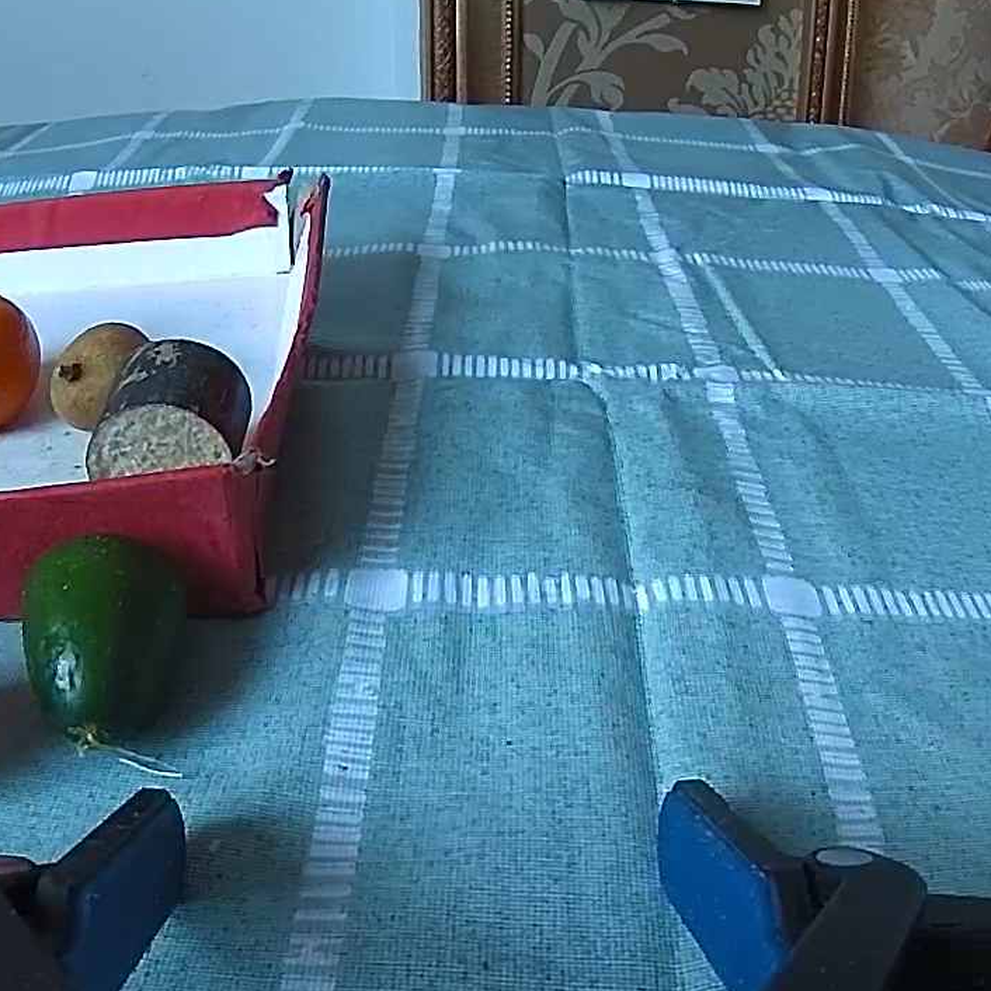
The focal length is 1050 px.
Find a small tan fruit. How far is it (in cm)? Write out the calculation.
Position in the image: (79, 375)
Edge pixels: (60, 418), (118, 323)
Span in the image = √((118 - 60)² + (418 - 323)²) = 111 px
Actual span ≈ 2.9 cm
Distance from the camera = focal length × actual span / span in the image = 1050 × 2.9 / 111 = 27.4 cm
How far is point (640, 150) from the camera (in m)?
0.525
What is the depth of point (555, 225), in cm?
41.0
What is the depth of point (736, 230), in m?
0.415
